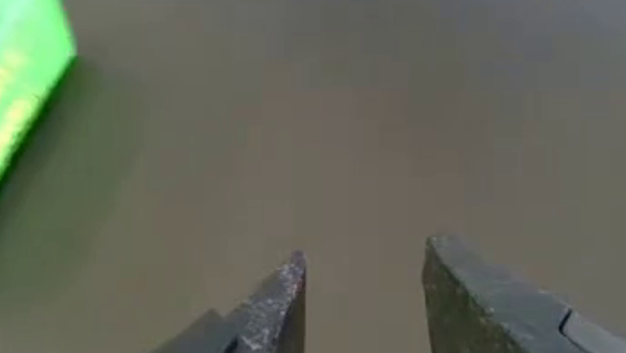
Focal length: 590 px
### Which is nearer to the camera, would you say: the spot at pixel [132, 0] or the spot at pixel [525, 261]?
Pretty sure it's the spot at pixel [525, 261].

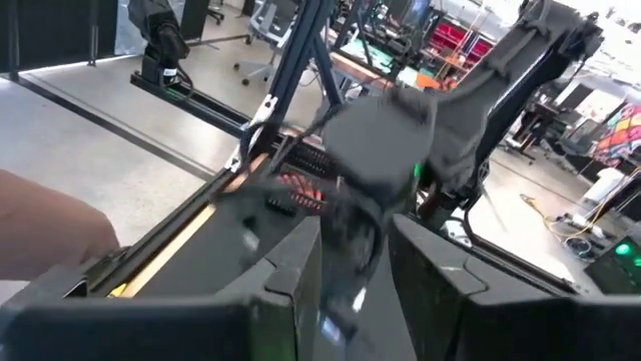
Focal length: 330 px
### Which is nearer to the camera, would you say: the spot at pixel [572, 121] or the spot at pixel [432, 79]?
Pretty sure it's the spot at pixel [432, 79].

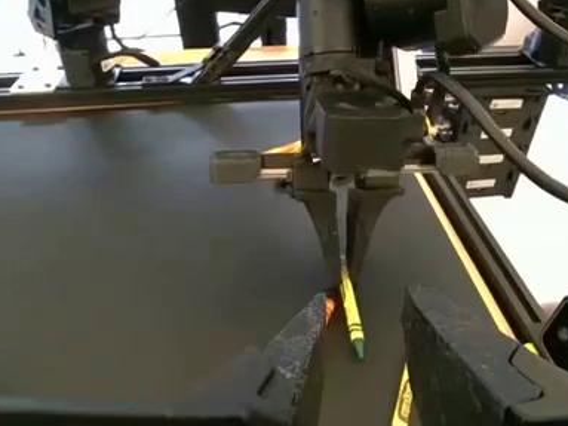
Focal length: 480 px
### Which is nearer to the camera, would you say: the spot at pixel [34, 21] or the spot at pixel [17, 177]?
Pretty sure it's the spot at pixel [17, 177].

